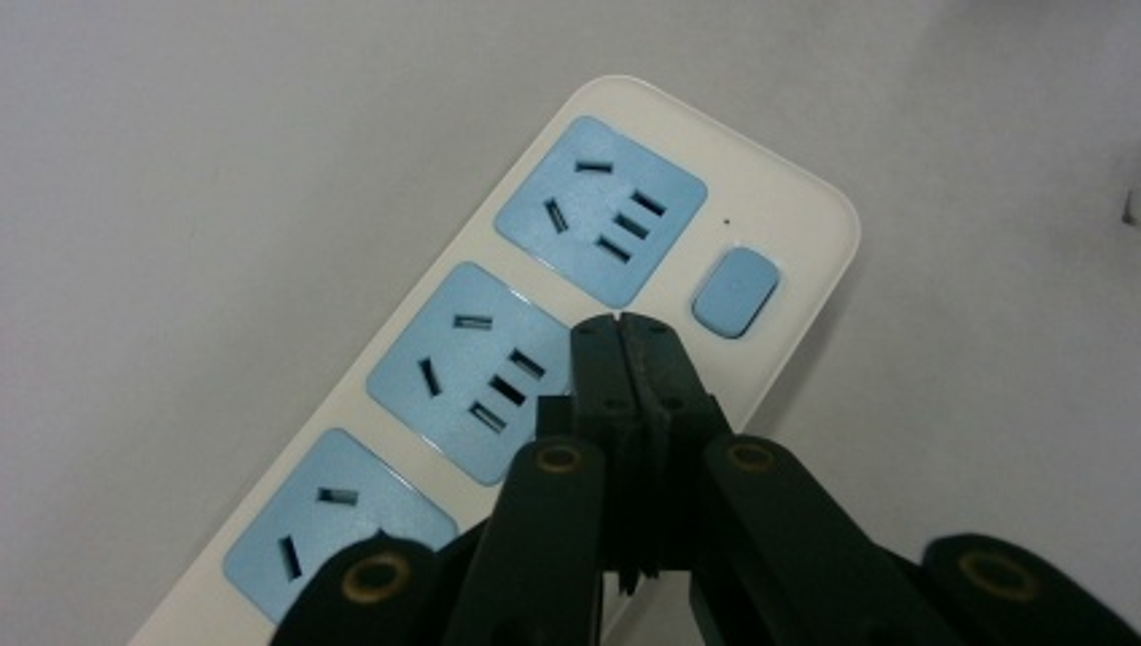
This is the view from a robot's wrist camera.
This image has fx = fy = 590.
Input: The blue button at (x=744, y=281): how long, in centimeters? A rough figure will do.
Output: 2 cm.
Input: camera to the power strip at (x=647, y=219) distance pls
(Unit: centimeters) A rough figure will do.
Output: 12 cm.
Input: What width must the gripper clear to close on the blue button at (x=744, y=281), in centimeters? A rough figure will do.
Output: 1 cm.
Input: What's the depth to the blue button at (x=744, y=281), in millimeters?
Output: 116 mm.
